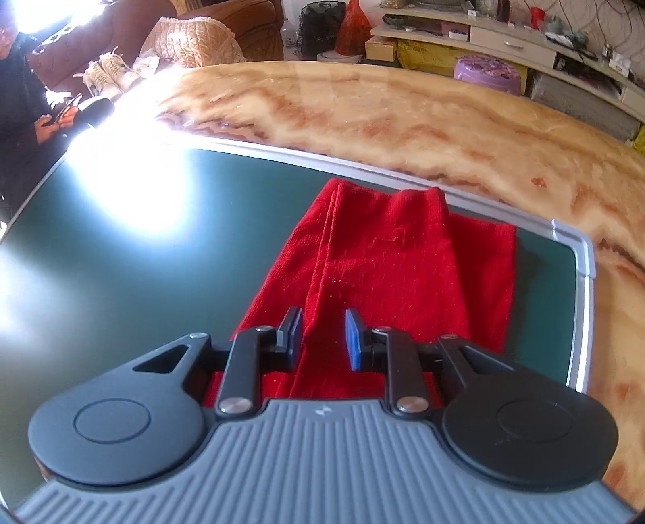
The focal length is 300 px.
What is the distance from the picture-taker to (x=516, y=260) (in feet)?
0.647

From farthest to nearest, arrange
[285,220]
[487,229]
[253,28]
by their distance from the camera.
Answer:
1. [253,28]
2. [285,220]
3. [487,229]

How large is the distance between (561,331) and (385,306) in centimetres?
13.4

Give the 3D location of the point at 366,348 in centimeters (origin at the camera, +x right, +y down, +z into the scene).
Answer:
(1.3, 3.1, 9.4)

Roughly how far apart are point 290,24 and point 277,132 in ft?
6.950

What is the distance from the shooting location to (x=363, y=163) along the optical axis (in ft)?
0.972

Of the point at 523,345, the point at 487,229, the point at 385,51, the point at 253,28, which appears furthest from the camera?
the point at 385,51

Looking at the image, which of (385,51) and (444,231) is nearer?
(444,231)

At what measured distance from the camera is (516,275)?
0.624 ft

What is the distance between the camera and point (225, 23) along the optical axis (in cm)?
98.0

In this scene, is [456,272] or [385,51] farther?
[385,51]

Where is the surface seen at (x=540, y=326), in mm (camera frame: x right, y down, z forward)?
(149, 51, 166)

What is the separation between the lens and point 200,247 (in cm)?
24.3

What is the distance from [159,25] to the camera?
3.394 feet

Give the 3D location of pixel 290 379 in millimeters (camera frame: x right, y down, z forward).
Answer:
(-20, 71, 158)

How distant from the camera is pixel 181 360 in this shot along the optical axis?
0.077 metres

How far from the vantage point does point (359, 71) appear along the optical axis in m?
0.439

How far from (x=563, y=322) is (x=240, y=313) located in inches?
9.23

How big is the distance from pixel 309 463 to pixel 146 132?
1.688 feet

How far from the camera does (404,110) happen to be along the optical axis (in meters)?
0.350

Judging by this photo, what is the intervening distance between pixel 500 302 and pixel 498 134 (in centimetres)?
24.4

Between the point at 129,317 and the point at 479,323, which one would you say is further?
the point at 129,317

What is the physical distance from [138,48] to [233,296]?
1626 millimetres
